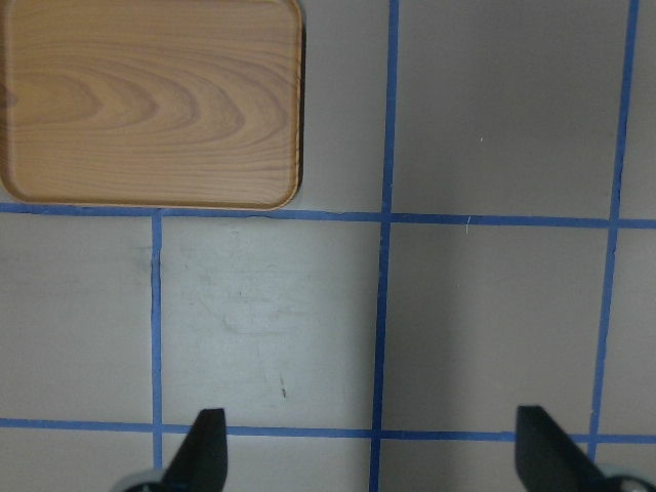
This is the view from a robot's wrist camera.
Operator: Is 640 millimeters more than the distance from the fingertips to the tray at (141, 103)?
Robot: Yes.
